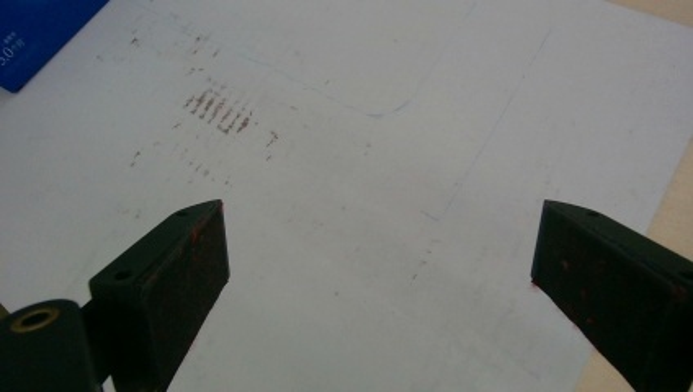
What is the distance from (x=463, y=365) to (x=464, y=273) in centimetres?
6.5

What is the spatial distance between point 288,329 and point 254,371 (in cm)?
4.0

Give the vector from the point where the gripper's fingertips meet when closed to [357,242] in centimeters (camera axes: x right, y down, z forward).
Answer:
(0.1, 3.2, 18.2)

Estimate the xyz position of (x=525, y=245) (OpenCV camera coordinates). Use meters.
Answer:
(0.139, 0.039, 0.275)

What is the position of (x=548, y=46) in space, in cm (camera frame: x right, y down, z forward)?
(19.4, -14.3, 33.8)

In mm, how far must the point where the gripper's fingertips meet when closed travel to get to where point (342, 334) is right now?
187

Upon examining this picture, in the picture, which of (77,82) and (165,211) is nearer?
(165,211)

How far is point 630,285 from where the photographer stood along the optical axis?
70 millimetres

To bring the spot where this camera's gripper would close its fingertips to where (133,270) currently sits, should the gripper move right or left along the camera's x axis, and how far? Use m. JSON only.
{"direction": "left", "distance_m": 0.048}

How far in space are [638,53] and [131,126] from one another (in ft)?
1.634

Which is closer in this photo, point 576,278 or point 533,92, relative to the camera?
point 576,278

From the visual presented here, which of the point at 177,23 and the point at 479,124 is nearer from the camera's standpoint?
the point at 479,124

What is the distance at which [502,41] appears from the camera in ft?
1.140

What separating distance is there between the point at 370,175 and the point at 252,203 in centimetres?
10.9

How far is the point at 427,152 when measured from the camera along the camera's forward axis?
0.315m

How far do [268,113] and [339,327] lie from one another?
213 mm

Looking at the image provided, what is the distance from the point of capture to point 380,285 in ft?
0.918

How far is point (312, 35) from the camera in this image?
384 millimetres

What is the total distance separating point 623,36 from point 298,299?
38.0 centimetres

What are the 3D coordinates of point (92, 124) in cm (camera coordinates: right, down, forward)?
(-27.3, -7.6, 38.0)

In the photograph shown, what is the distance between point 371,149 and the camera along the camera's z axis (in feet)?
1.065

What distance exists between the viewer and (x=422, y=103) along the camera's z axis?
0.335 metres

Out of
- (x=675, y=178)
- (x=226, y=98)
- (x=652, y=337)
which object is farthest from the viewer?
(x=226, y=98)

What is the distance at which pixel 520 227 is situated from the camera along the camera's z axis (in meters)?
0.280

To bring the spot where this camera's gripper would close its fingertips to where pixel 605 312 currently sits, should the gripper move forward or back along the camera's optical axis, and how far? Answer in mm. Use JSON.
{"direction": "back", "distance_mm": 36}

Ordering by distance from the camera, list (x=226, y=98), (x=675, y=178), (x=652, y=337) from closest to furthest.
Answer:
1. (x=652, y=337)
2. (x=675, y=178)
3. (x=226, y=98)

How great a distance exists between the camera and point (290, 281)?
0.953 ft
